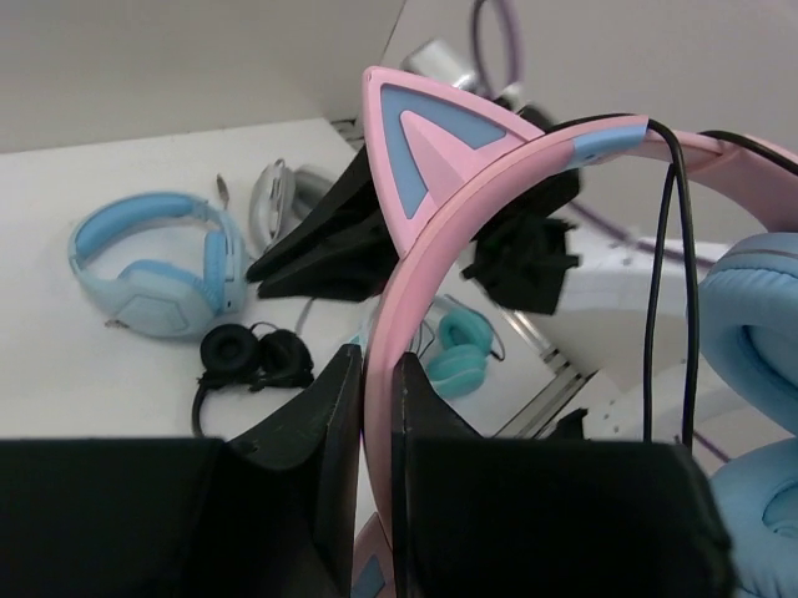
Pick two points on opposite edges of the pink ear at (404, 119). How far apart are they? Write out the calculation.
Actual span ≈ 4.0 cm
Endpoints: (364, 74), (462, 185)
Span in the image = √((462 - 364)² + (185 - 74)²) = 148 px
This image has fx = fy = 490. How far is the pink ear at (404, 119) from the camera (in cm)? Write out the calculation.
Depth = focal length × actual span / span in the image = 490 × 4.0 / 148 = 13.2 cm
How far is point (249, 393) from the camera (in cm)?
59.5
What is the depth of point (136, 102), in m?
0.713
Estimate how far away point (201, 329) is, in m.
0.573
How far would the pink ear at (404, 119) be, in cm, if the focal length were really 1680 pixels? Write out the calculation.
Depth = focal length × actual span / span in the image = 1680 × 4.0 / 148 = 45.4 cm
